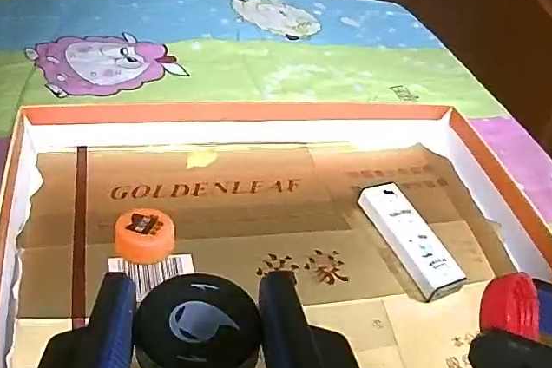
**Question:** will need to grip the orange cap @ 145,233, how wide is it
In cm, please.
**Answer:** 2.9

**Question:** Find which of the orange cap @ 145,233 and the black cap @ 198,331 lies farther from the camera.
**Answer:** orange cap

